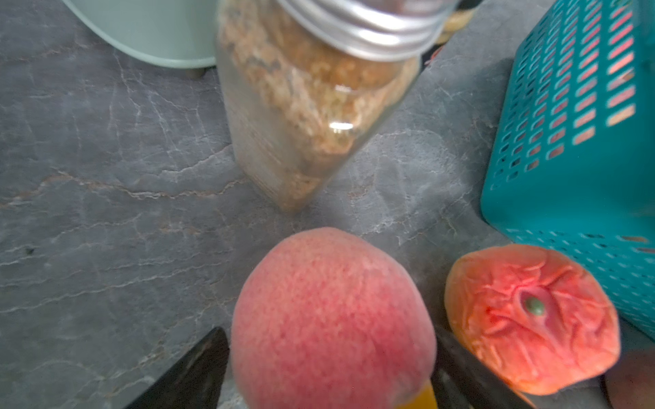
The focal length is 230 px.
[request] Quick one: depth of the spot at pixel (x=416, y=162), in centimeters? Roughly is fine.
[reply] Approx. 17 cm
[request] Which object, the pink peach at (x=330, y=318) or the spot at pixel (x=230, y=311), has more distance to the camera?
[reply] The spot at pixel (x=230, y=311)
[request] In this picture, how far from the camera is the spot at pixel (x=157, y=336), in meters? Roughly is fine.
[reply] Approx. 0.11 m
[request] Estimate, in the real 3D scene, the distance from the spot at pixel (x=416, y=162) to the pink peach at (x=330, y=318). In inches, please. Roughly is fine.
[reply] Approx. 6 in
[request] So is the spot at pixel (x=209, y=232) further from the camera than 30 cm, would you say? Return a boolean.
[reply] False
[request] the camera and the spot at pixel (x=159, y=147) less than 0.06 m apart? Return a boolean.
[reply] False
